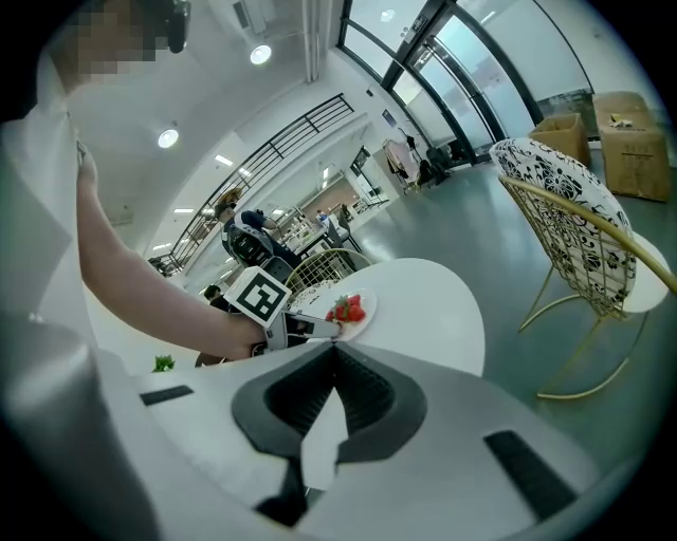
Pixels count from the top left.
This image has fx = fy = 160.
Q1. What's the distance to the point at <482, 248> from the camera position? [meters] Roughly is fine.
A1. 1.1 meters

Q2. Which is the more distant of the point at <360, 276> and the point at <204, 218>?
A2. the point at <204, 218>

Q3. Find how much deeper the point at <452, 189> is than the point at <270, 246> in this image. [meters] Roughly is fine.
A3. 0.9 meters

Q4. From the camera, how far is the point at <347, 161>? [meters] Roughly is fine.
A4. 5.3 meters

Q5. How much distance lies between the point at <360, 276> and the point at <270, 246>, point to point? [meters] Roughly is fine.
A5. 1.2 meters

